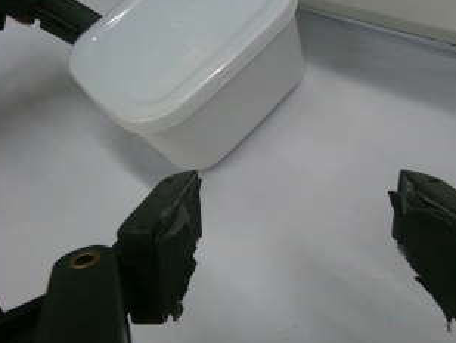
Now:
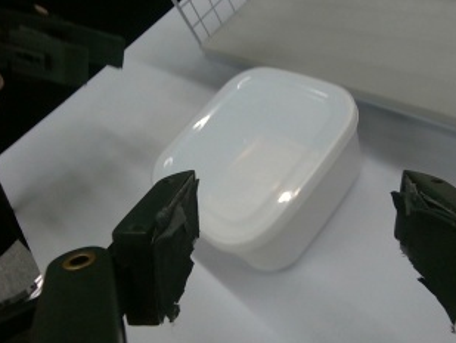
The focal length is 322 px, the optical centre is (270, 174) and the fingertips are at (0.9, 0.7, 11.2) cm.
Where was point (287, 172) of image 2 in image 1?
[211, 53]
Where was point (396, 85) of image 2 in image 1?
out of view
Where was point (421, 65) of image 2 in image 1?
out of view
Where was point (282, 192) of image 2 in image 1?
[203, 72]
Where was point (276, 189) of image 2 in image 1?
[197, 69]
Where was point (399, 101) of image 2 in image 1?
[343, 4]
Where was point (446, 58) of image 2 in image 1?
out of view
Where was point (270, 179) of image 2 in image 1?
[191, 61]
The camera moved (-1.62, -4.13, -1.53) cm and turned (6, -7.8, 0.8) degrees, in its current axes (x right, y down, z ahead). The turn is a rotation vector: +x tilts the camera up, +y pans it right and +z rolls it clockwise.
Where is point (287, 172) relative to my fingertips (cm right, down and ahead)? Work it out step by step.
In image 1: (211, 53)
Lens distortion: small
With the camera's turn undone = (211, 53) rotated by (-6, 7.8, -0.8) degrees = (255, 92)
Parallax in y = 92 − 172 = -80 px
Pixels from centre = 92 − 174 = -82 px
Depth = (focal length × move down − pixels from centre × move ahead) / parallax = (322 × (-4.13) − (-82) × (-1.53)) / (-80) = (-1329.86 − 125.46) / (-80) = -1455.32 / (-80) = 18.2 cm
Right of the camera = (x − centre x) × depth / focal length = (287 − 270) × 18.2 / 322 = 1.0 cm
Down from the camera = (y − centre y) × depth / focal length = (172 − 174) × 18.2 / 322 = -0.1 cm
Offset = (right, down, depth) − fingertips = (1.0, -0.1, 18.2) − (0.9, 0.7, 11.2) = (0.1, -0.8, 7.0) cm
If I closed now, would that point be between the fingertips? no
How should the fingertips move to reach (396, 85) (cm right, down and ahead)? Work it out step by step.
In image 1: out of view, so can't triangulate
Depth ≈ 25.2 cm
Right of the camera = (x − centre x) × depth / focal length = (396 − 270) × 25.2 / 322 = 9.9 cm
Down from the camera = (y − centre y) × depth / focal length = (85 − 174) × 25.2 / 322 = -7.0 cm
Offset = (right, down, depth) − fingertips = (9.9, -7.0, 25.2) − (0.9, 0.7, 11.2) = (9.0, -7.7, 14.0) cm
If I closed now, would that point be between the fingertips? no
